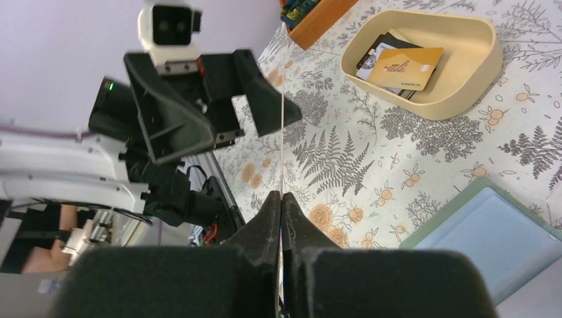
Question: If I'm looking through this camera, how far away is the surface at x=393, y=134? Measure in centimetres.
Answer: Looks like 34.9 centimetres.

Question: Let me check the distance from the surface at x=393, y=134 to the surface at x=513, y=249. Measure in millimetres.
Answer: Looks like 171 millimetres.

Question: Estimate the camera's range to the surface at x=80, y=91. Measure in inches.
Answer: Approximately 25.2 inches.

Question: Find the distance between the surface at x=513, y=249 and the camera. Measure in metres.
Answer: Looks like 0.218 metres.

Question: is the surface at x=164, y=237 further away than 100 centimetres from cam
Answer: nope

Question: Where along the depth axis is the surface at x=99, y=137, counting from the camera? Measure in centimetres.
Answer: 36.5 centimetres, roughly.

